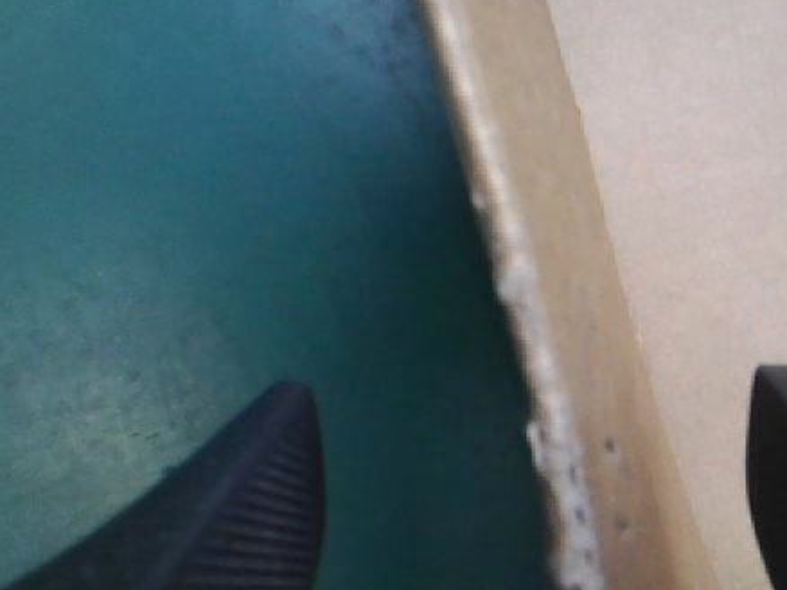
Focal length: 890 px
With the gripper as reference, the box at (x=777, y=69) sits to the right.
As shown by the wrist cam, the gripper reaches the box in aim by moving up.
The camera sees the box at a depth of 0.192 metres.
